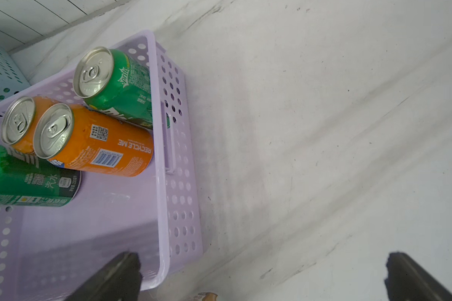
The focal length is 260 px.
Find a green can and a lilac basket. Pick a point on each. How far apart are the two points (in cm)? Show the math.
Green can: pixel (111, 78), depth ≈ 25.9 cm
Lilac basket: pixel (7, 273), depth ≈ 36.5 cm
Difference across the image ≈ 32.4 cm
Depth difference = 36.5 - 25.9 = 10.6 cm
Total distance = √(difference across the image² + depth difference²) = √(32.4² + 10.6²) = 34.1 cm
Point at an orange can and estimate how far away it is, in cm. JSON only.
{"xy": [83, 140], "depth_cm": 25.9}
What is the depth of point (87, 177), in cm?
38.2
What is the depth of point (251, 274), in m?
0.272
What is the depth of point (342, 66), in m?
0.302
